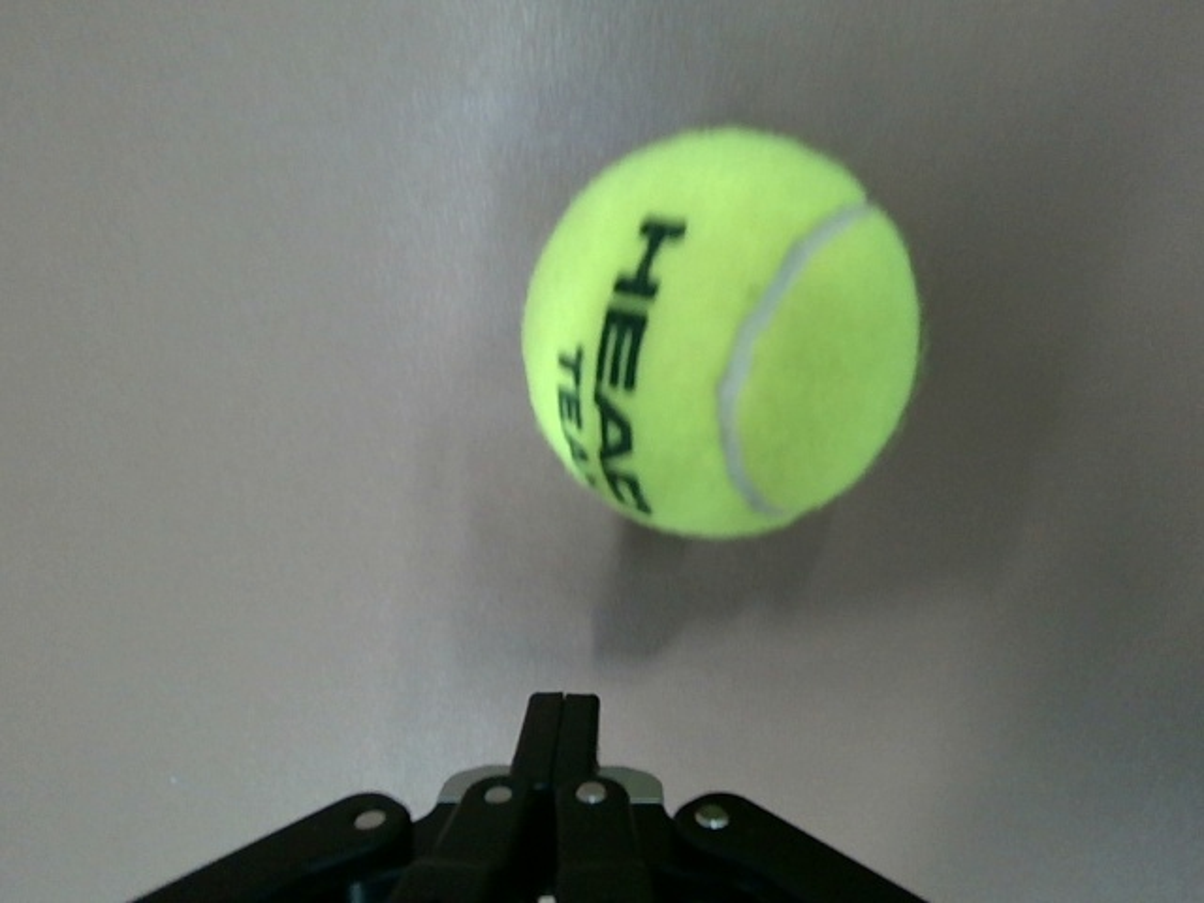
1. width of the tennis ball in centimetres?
Approx. 6.8 cm
